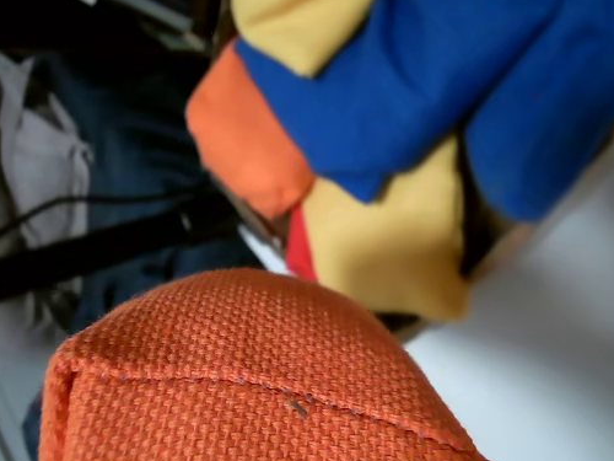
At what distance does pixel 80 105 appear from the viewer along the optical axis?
69.0 centimetres

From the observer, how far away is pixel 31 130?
0.718 metres

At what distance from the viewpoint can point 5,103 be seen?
2.313 feet

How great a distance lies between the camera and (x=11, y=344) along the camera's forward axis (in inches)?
29.81

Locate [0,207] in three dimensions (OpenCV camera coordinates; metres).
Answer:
(-0.491, -0.037, 0.710)

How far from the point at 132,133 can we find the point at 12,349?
1.476ft

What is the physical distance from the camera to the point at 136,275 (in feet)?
1.836

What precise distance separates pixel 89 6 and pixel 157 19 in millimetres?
105

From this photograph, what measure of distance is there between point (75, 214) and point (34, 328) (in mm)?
214

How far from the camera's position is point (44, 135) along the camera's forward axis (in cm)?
72.1

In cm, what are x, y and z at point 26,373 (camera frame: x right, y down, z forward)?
(-55.8, 28.4, 87.3)

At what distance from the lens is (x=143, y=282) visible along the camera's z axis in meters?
0.557

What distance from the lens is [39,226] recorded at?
2.472 ft

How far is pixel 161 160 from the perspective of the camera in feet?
2.047

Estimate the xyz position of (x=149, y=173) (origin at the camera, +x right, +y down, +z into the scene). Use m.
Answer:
(-0.225, -0.081, 0.624)
